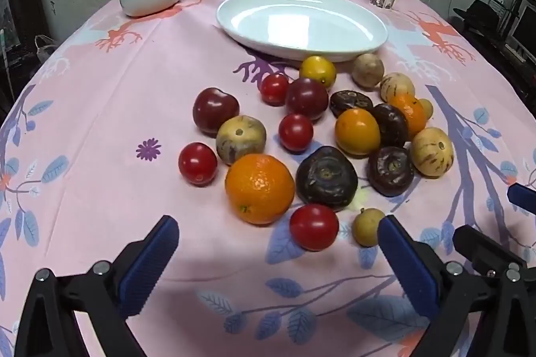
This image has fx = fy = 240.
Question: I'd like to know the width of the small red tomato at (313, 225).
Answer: The estimated width of the small red tomato at (313, 225) is 3.2 cm.

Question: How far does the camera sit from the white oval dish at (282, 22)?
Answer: From where the picture was taken, the white oval dish at (282, 22) is about 39.5 cm away.

